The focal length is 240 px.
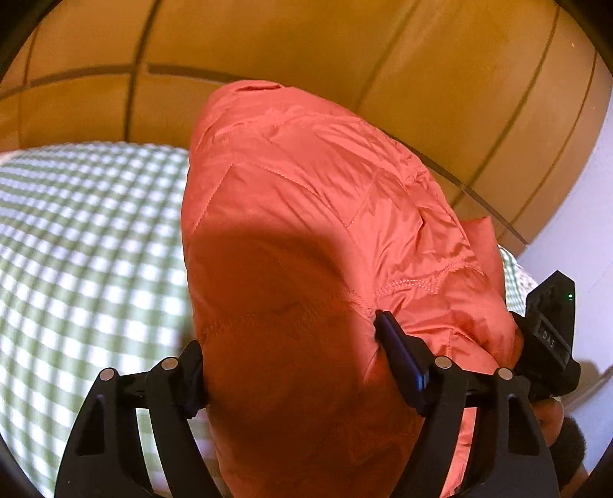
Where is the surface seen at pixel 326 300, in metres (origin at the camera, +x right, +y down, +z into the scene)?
(0.008, 0.018, 0.095)

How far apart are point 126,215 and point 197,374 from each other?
247 mm

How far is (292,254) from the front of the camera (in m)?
0.10

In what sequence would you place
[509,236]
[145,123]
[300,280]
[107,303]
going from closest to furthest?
[300,280]
[107,303]
[145,123]
[509,236]

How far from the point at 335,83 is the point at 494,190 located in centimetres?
60.0

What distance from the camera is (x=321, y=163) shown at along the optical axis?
0.460 ft

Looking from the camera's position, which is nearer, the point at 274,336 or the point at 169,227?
the point at 274,336

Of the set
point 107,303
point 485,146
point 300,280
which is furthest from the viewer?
point 485,146

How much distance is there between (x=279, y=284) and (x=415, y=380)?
0.208 ft

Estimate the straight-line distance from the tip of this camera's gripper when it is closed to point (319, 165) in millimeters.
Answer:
92

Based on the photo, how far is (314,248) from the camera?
0.11 meters

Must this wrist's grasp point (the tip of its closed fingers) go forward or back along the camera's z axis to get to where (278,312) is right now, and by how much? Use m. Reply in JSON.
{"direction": "back", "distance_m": 0.043}

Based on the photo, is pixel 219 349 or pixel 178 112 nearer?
pixel 219 349

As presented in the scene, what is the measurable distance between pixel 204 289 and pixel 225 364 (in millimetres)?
34

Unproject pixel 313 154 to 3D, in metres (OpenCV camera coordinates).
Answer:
(0.004, -0.065, 0.141)

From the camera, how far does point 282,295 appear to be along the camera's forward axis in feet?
0.30

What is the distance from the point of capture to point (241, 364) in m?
0.07

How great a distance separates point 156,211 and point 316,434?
0.926 ft

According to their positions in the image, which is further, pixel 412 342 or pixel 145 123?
pixel 145 123

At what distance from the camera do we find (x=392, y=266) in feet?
0.46

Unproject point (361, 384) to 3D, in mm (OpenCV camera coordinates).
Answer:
(22, 51, 82)

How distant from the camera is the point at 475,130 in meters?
0.39

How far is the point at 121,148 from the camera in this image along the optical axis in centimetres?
28.7

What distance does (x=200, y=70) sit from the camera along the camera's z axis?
10.18 inches

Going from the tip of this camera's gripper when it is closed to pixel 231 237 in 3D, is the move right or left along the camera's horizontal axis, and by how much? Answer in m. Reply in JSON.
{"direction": "left", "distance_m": 0.033}

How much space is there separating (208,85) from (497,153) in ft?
2.31

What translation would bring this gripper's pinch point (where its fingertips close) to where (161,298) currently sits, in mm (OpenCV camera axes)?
(-131, 3, 49)
